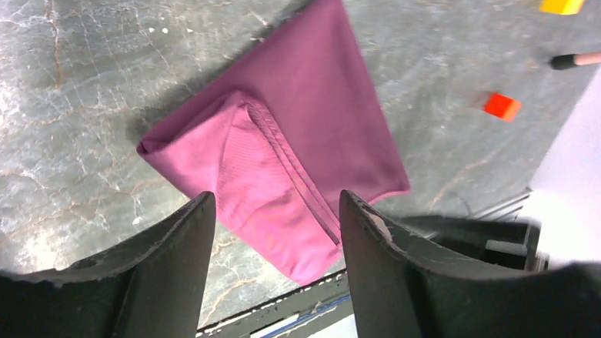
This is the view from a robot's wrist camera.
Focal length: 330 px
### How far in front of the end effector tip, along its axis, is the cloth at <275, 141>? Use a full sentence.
Along the gripper's pointing direction, the cloth at <275, 141> lies ahead of the fingertips by 0.072 meters.

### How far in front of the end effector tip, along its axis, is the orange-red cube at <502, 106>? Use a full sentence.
Along the gripper's pointing direction, the orange-red cube at <502, 106> lies ahead of the fingertips by 0.217 meters.

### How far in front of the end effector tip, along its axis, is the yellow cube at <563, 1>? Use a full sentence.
Along the gripper's pointing direction, the yellow cube at <563, 1> lies ahead of the fingertips by 0.266 meters.

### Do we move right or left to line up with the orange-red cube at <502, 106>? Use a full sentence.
With the gripper as reference, the orange-red cube at <502, 106> sits to the right.

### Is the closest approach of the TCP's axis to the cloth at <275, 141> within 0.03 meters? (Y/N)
N

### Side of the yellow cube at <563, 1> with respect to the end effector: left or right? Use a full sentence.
Relative to the gripper, the yellow cube at <563, 1> is on the right.

